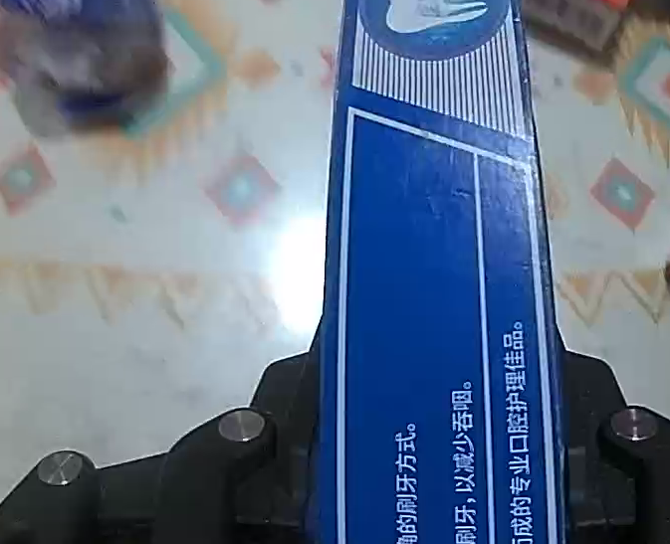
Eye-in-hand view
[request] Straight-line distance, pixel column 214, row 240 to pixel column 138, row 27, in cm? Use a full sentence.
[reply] The actual distance between pixel column 214, row 240 and pixel column 138, row 27 is close to 6.8 centimeters.
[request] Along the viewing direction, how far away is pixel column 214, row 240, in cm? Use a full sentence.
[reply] The range from the camera to pixel column 214, row 240 is 16.5 centimeters.
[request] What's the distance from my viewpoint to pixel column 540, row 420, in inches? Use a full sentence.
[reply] The camera is separated from pixel column 540, row 420 by 3.0 inches.
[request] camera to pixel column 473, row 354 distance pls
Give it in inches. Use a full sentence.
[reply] The range from the camera to pixel column 473, row 354 is 3.1 inches.
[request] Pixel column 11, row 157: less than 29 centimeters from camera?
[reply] Yes.
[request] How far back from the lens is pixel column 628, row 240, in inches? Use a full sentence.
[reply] The camera is separated from pixel column 628, row 240 by 6.5 inches.
